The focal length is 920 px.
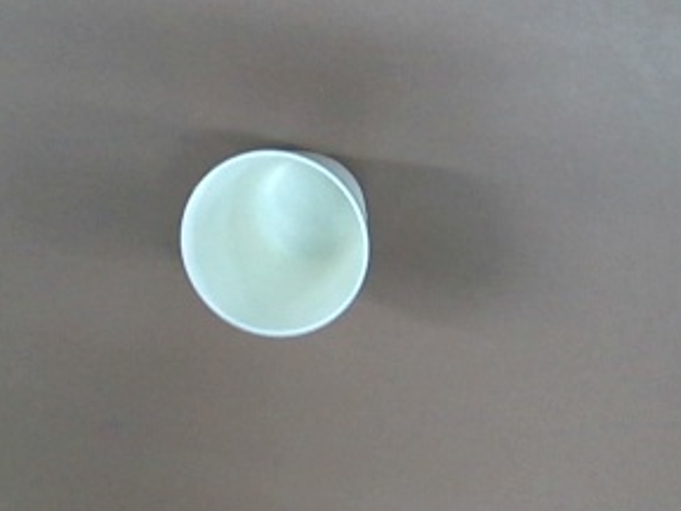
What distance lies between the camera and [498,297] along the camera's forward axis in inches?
17.42

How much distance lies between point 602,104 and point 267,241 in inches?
6.76

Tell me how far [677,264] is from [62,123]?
0.307 meters

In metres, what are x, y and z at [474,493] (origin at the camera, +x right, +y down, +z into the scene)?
(0.068, 0.120, 0.465)

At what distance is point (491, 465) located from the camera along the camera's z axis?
0.461 m

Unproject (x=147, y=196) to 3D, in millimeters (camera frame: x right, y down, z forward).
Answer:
(-96, -30, 457)

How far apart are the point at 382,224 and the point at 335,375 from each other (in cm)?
8.1

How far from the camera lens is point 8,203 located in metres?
0.468

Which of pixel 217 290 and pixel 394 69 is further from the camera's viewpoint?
pixel 394 69

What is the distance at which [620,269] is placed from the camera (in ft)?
1.414

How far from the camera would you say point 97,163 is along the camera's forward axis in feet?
1.497

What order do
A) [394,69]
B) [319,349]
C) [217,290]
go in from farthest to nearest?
[319,349] > [394,69] > [217,290]

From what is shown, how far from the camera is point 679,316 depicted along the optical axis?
432 millimetres

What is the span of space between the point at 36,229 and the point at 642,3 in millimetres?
315

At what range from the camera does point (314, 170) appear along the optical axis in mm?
439

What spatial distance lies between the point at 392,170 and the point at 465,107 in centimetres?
4.6

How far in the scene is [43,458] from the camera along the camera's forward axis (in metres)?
0.495

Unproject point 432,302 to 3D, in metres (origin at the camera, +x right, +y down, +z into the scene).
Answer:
(0.045, 0.023, 0.448)

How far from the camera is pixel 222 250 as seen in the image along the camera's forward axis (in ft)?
1.364

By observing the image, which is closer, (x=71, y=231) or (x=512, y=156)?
(x=512, y=156)

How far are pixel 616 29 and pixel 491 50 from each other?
0.189ft

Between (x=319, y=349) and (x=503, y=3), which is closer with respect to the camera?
(x=503, y=3)

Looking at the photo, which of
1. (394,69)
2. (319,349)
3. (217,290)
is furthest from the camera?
(319,349)
